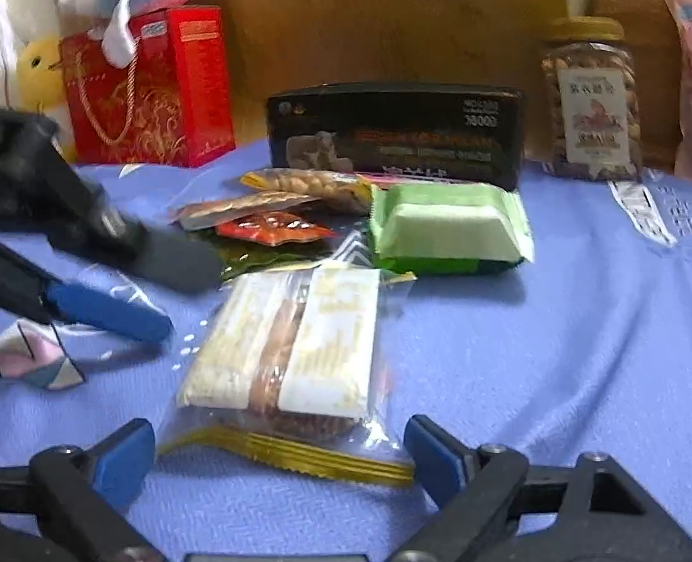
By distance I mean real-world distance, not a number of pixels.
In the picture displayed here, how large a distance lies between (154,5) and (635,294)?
20.86 inches

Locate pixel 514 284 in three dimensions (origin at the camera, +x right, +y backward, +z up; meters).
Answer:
(0.087, -0.231, -0.001)

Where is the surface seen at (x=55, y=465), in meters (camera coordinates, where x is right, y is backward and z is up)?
(-0.055, -0.072, -0.035)

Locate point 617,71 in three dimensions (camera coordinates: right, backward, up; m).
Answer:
(0.250, -0.341, 0.188)

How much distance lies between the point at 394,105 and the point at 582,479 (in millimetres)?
294

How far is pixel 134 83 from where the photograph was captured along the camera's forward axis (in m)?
0.478

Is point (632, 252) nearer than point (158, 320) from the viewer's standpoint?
No

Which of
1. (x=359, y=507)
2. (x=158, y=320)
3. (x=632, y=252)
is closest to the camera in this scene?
(x=359, y=507)

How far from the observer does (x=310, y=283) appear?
0.191 m

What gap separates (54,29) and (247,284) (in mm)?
736

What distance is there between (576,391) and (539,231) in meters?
0.144

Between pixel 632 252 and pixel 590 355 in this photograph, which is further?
pixel 632 252

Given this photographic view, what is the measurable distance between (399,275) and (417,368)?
0.230ft

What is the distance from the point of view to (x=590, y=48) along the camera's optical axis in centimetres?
34.8

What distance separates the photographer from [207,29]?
1.598ft

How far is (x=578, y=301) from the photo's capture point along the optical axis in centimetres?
20.8

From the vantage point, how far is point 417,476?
0.417ft

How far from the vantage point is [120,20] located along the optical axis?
40.8 cm

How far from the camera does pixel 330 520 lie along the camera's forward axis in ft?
0.418

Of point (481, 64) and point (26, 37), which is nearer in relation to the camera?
point (481, 64)

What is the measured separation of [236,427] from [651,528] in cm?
12.6

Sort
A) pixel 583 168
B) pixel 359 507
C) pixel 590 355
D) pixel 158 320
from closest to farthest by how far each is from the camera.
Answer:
pixel 359 507 < pixel 590 355 < pixel 158 320 < pixel 583 168

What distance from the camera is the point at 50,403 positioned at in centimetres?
17.2
